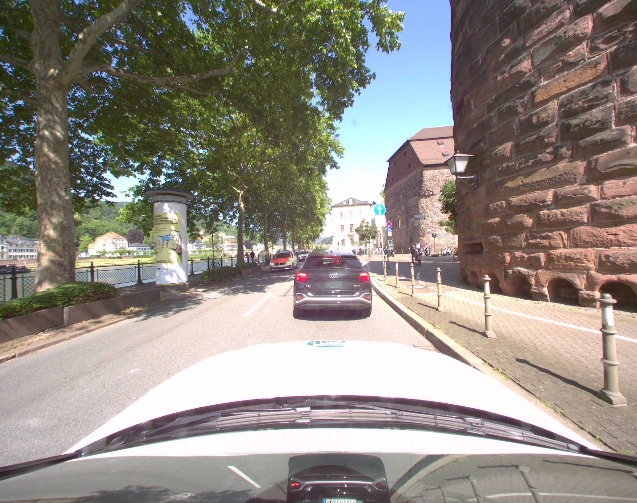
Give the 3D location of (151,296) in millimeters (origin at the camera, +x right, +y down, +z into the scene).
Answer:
(-5714, 1514, 7924)

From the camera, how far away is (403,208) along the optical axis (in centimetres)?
4605

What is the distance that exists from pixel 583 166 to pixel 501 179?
4.71ft

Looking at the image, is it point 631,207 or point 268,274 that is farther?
point 268,274

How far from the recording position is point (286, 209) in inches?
1482

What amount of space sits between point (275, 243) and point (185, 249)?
1539 inches

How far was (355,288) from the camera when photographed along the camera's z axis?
5.03m

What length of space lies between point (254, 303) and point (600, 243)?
25.5 ft

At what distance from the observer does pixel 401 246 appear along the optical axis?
1878 inches

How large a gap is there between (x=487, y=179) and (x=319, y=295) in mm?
5275

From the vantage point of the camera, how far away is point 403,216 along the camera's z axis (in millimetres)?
46151

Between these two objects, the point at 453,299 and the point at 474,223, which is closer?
the point at 453,299

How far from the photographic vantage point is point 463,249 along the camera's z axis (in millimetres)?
7617

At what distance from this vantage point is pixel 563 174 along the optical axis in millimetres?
4721

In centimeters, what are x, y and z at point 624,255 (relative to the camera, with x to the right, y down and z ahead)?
(521, 10, 412)

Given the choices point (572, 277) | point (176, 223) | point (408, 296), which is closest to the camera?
point (572, 277)

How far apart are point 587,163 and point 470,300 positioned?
10.9 ft

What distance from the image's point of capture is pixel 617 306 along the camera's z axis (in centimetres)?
442

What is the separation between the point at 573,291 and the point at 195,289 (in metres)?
12.6

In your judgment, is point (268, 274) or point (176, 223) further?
point (268, 274)

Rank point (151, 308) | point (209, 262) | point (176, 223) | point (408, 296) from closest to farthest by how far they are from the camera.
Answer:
point (408, 296) → point (151, 308) → point (176, 223) → point (209, 262)

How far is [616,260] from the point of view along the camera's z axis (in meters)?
4.18

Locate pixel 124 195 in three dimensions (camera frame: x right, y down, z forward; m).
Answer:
(-15.38, -4.18, 18.51)
